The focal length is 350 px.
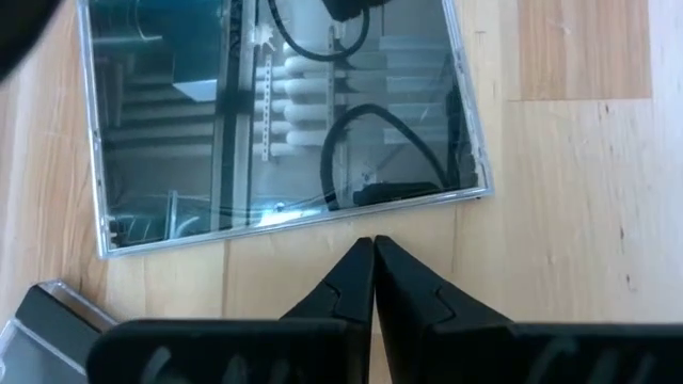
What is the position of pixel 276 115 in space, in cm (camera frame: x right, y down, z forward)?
(-2.2, -2.7, 11.5)

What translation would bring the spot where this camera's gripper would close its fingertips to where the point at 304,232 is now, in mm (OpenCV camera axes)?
(-23, -7, 2)

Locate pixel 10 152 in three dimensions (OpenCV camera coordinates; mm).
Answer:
(-123, -16, 126)

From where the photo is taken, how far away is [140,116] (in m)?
0.12

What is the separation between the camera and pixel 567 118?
101 mm

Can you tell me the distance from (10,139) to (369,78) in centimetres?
13.3

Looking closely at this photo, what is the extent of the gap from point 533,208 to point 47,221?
0.542ft

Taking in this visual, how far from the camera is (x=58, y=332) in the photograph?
4.33 inches

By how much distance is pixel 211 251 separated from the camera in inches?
4.55

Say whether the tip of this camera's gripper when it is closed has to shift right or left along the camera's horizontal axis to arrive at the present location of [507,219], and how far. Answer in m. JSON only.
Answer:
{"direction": "right", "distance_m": 0.039}

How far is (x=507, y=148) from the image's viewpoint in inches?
4.07

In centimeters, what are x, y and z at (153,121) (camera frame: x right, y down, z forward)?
(-6.7, -2.6, 12.1)

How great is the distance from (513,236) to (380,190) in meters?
0.04

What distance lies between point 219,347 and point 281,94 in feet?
0.31

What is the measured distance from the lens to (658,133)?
0.10m

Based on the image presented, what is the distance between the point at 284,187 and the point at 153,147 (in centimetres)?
5.0

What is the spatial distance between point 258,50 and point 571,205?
4.35 inches

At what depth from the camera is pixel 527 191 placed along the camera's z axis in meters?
0.10

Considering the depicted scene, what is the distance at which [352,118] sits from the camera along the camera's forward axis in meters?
0.11

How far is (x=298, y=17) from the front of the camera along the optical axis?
0.12 meters

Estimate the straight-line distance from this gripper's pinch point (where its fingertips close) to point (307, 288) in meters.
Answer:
0.02

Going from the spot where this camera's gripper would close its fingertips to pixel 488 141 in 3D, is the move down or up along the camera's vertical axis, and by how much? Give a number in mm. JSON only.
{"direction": "up", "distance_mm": 35}
